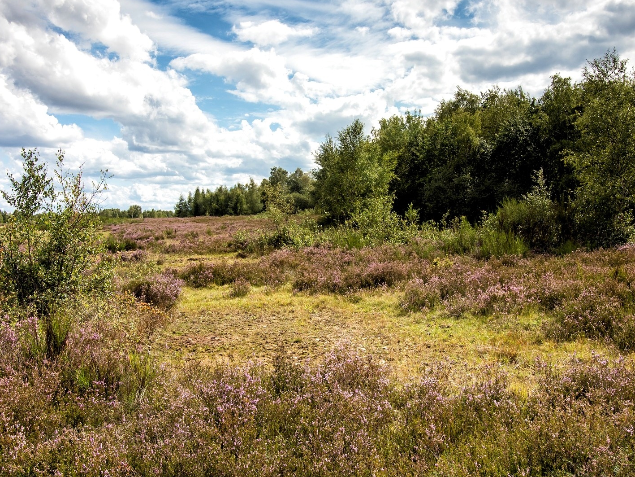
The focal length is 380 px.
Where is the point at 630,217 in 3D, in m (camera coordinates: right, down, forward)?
(10.37, -0.70, 11.97)

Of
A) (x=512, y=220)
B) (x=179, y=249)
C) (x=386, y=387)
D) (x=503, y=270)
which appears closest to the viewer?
(x=386, y=387)

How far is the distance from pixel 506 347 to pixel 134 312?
23.1 feet

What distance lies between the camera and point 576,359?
15.4ft

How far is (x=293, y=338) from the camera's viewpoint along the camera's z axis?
7.20m

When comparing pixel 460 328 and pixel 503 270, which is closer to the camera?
pixel 460 328

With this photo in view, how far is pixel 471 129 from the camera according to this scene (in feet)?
110

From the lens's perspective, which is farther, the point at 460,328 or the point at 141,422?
the point at 460,328

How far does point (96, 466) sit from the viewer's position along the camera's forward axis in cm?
308

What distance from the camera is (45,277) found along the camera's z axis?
6238mm

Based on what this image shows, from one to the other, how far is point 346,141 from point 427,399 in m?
31.4

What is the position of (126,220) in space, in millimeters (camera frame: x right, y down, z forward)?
(-24593, -2309, 49736)

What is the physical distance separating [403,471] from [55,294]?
19.8 ft

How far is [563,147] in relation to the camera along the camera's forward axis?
25.6m

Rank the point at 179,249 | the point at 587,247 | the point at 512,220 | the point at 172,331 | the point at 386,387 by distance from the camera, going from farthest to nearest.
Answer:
the point at 179,249 > the point at 512,220 > the point at 587,247 > the point at 172,331 > the point at 386,387

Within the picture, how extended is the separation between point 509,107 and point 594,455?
42.1m

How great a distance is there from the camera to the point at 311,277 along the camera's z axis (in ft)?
36.9

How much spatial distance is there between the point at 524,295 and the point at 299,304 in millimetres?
5193

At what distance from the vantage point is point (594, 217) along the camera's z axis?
12.3 m

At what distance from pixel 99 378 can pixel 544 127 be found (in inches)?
1257

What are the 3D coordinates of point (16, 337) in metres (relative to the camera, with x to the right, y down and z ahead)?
(-3.81, 1.26, 4.93)

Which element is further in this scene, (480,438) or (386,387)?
(386,387)

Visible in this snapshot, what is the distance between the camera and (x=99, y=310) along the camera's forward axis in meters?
6.53
